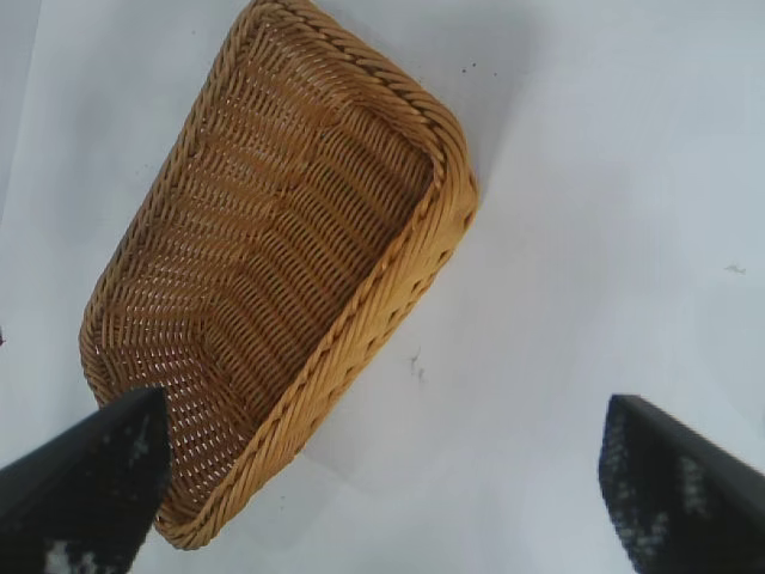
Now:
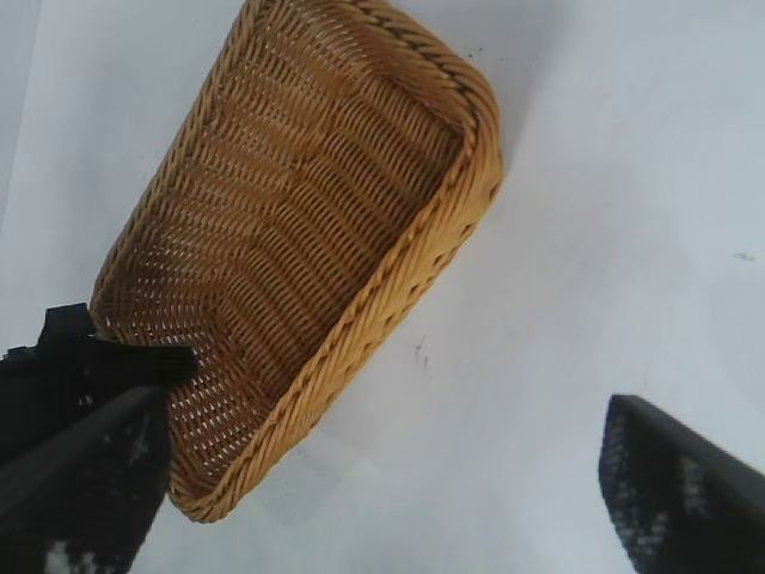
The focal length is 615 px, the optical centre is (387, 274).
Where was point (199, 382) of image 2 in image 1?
[185, 409]
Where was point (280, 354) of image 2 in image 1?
[266, 380]
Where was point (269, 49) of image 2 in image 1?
[251, 83]
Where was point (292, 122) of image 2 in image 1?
[275, 152]
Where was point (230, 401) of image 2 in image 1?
[216, 427]
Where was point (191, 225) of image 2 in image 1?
[178, 254]
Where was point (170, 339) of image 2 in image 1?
[158, 366]
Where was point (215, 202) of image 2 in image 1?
[201, 231]
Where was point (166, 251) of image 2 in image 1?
[154, 279]
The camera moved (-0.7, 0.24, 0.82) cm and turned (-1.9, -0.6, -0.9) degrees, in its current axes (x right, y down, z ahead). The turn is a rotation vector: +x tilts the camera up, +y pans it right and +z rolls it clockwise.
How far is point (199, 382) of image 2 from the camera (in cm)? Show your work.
Match in image 1: (185, 409)
Lens distortion: small
Without the rotation = (185, 409) rotated by (1.9, 0.6, 0.9) degrees = (192, 384)
Disparity in x = 192 − 199 = -7 px, too small to triangulate
Depth by eye ≈ 39.4 cm
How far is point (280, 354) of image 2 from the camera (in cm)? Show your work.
Match in image 1: (266, 380)
Lens distortion: small
Without the rotation = (266, 380) rotated by (1.9, 0.6, 0.9) degrees = (272, 357)
Disparity in x = 272 − 280 = -8 px, too small to triangulate
Depth by eye ≈ 40.3 cm
